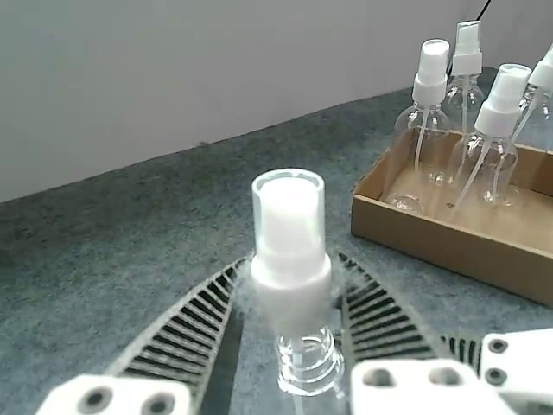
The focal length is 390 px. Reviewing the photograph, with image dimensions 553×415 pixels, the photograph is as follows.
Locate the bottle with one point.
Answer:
[301, 364]

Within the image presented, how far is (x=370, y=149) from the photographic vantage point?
0.413 metres

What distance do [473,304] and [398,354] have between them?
8.00 inches

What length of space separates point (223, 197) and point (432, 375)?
28.6 cm

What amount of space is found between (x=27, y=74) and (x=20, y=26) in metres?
0.042

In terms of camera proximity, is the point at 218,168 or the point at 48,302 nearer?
the point at 48,302

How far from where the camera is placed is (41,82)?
362 mm

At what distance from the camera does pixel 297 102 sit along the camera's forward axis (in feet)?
1.713

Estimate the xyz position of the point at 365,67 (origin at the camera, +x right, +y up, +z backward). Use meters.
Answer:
(0.124, 0.197, -0.548)

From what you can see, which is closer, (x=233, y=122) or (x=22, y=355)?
(x=22, y=355)

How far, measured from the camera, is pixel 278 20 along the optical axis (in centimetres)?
44.5

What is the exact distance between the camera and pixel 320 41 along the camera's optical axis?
489 mm

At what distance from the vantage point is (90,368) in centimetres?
22.9

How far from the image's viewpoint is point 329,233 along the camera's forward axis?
1.028 ft

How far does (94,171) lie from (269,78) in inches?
9.11

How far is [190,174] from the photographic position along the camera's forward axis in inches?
14.87

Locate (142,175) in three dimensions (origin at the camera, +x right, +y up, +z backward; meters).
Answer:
(-0.131, 0.031, -0.381)

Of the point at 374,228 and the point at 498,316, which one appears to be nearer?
the point at 498,316
